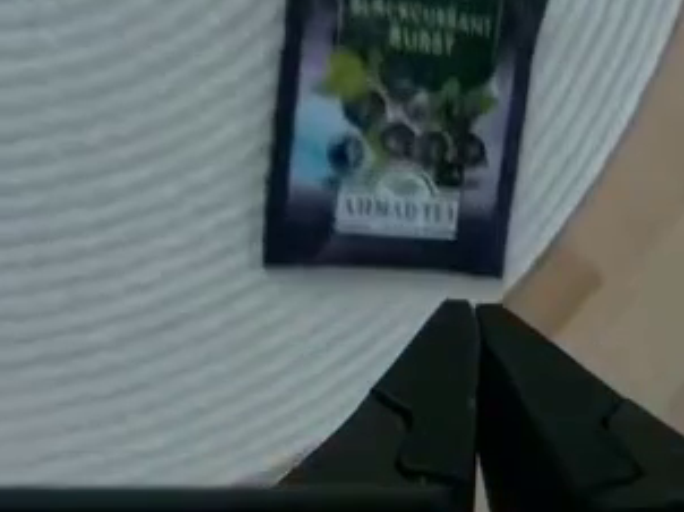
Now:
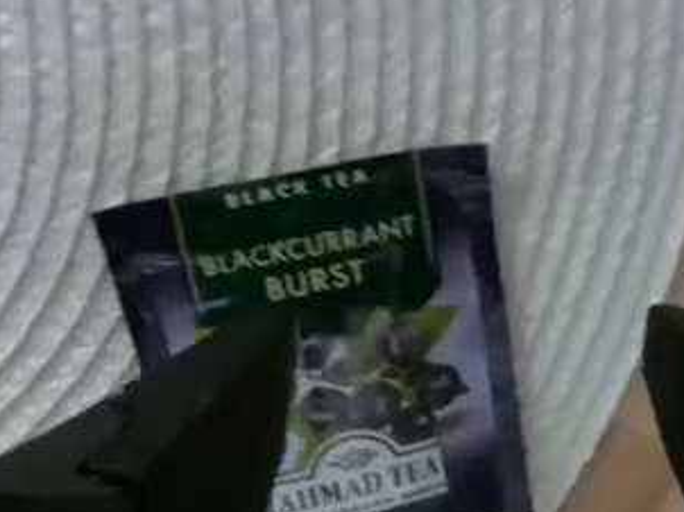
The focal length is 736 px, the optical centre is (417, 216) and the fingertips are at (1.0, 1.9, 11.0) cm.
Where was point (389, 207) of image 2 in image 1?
[480, 9]
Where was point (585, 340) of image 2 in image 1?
[562, 160]
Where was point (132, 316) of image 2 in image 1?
[292, 13]
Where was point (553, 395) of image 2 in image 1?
[534, 193]
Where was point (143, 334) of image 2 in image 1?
[295, 30]
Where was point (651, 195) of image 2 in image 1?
[621, 74]
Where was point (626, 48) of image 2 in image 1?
out of view
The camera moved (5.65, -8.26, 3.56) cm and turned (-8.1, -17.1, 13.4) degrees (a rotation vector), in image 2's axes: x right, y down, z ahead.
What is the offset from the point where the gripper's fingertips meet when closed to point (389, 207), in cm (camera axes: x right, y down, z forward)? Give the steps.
Same point in image 1: (480, 9)
Lens distortion: small
Without the rotation = (480, 9) rotated by (8.1, 17.1, -13.4) degrees = (651, -164)
Shift in y = -164 - 207 = -371 px
Pixels from centre = -164 - 216 = -380 px
Depth = (focal length × move down - pixels from centre × move ahead) / shift = (736 × (-8.26) - (-380) × 3.56) / (-371) = (-6079.36 - (-1352.8)) / (-371) = -4726.56 / (-371) = 12.7 cm
Right of the camera = (x - centre x) × depth / focal length = (389 - 417) × 12.7 / 736 = -0.5 cm
Down from the camera = (y - centre y) × depth / focal length = (207 - 216) × 12.7 / 736 = -0.2 cm
From the fingertips = (right, down, depth) - fingertips = (-0.5, -0.2, 12.7) - (1.0, 1.9, 11.0) = (-1.5, -2.1, 1.7) cm
Would closing now pinch that exact spot? no
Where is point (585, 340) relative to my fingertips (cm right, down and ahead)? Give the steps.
Same point in image 1: (562, 160)
Lens distortion: small
Without the rotation = (562, 160) rotated by (8.1, 17.1, -13.4) degrees = (784, -24)
Shift in y = -24 - 340 = -364 px
Pixels from centre = -24 - 216 = -240 px
Depth = (focal length × move down - pixels from centre × move ahead) / shift = (736 × (-8.26) - (-240) × 3.56) / (-364) = (-6079.36 - (-854.4)) / (-364) = -5224.96 / (-364) = 14.4 cm
Right of the camera = (x - centre x) × depth / focal length = (585 - 417) × 14.4 / 736 = 3.3 cm
Down from the camera = (y - centre y) × depth / focal length = (340 - 216) × 14.4 / 736 = 2.4 cm
From the fingertips = (right, down, depth) - fingertips = (3.3, 2.4, 14.4) - (1.0, 1.9, 11.0) = (2.3, 0.5, 3.4) cm
Would closing now pinch that exact spot? no
